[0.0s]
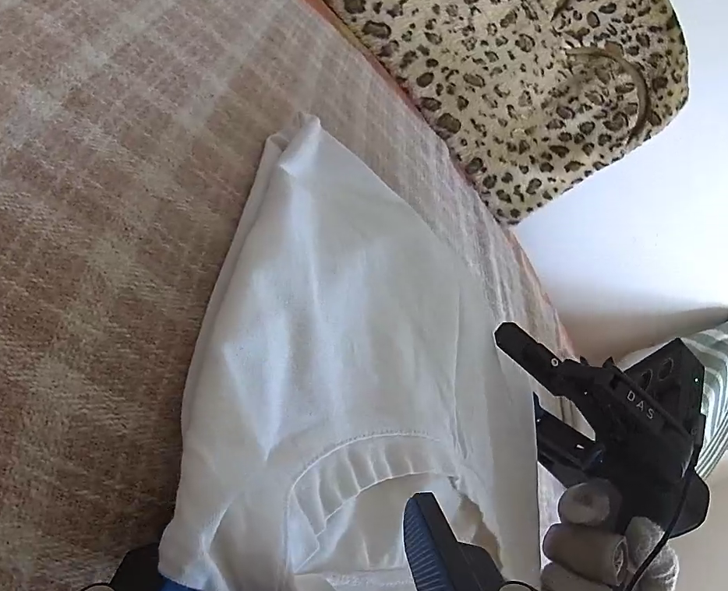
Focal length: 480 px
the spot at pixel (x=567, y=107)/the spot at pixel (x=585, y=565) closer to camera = spot at pixel (x=585, y=565)
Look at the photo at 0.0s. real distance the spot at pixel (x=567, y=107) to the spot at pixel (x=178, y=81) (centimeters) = 47
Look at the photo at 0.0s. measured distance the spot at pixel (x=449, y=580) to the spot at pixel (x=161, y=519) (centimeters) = 7
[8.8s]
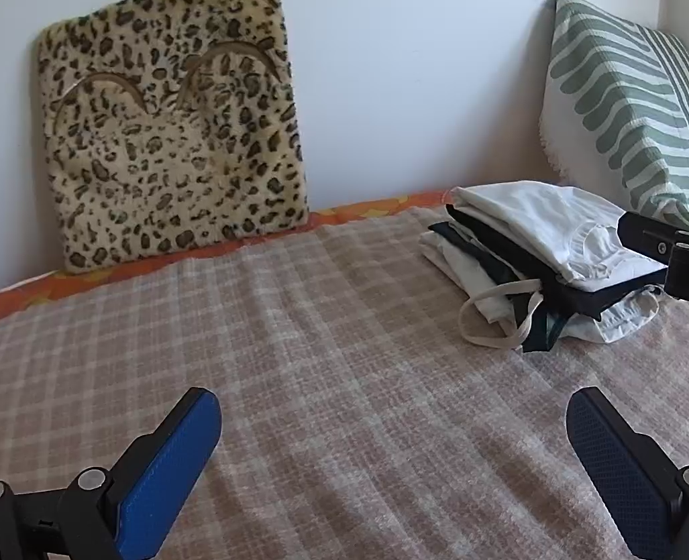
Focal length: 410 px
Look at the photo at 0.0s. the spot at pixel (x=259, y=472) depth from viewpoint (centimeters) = 11
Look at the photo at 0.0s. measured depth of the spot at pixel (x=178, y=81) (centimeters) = 17
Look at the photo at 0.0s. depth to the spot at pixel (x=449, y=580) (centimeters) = 8
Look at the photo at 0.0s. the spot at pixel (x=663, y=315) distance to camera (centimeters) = 86
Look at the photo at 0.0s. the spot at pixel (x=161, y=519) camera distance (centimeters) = 10
